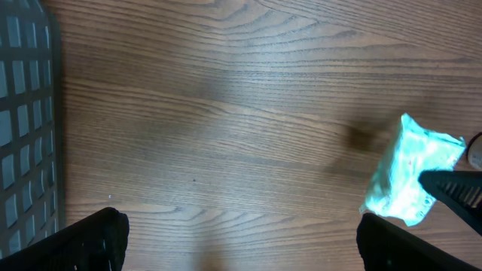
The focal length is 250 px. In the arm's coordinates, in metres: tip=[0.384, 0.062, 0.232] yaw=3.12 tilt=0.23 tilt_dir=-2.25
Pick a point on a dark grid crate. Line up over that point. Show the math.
Dark grid crate: at (31, 123)
Where the gripper would land: (215, 113)
Offset right in the picture ≈ -0.168 m
Offset up in the picture ≈ 0.009 m (as if seen from straight overhead; perspective puts the point's pixel below the landing spot)
Picture right, in the arm's axes = (cos(yaw), sin(yaw)) = (cos(3.12), sin(3.12)) = (-1.000, 0.022)
Picture up, in the arm's axes = (-sin(yaw), cos(yaw)) = (-0.022, -1.000)
Move = offset right * picture right + offset up * picture up = -0.168 * (-1.000, 0.022) + 0.009 * (-0.022, -1.000) = (0.168, -0.013) m
Target = tip + move = (0.384, 0.062) + (0.168, -0.013) = (0.552, 0.049) m
Distance to move = sqrt(0.168^2 + (-0.013)^2) = 0.169 m
Lined up already (within 0.02 m)? 0.169 >= 0.02, so no
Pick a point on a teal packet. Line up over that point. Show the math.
Teal packet: at (422, 150)
Where the gripper would land: (215, 113)
Offset right in the picture ≈ 0.219 m
Offset up in the picture ≈ -0.025 m
Picture right, in the arm's axes = (cos(yaw), sin(yaw)) = (cos(3.12), sin(3.12)) = (-1.000, 0.022)
Picture up, in the arm's axes = (-sin(yaw), cos(yaw)) = (-0.022, -1.000)
Move = offset right * picture right + offset up * picture up = 0.219 * (-1.000, 0.022) + (-0.025) * (-0.022, -1.000) = (-0.218, 0.030) m
Target = tip + move = (0.384, 0.062) + (-0.218, 0.030) = (0.166, 0.092) m
Distance to move = sqrt((-0.218)^2 + 0.030^2) = 0.220 m
Lined up already (within 0.02 m)? 0.220 >= 0.02, so no
